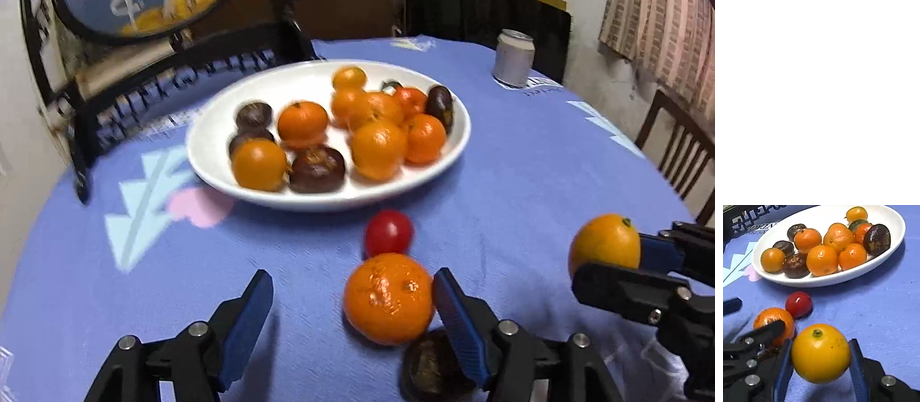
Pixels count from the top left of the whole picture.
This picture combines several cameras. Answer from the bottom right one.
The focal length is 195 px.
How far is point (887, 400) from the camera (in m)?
0.064
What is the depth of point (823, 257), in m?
0.234
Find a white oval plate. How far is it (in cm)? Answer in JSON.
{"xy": [895, 220], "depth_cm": 28.3}
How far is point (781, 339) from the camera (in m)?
0.180
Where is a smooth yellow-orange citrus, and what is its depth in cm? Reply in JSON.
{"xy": [820, 353], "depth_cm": 9.7}
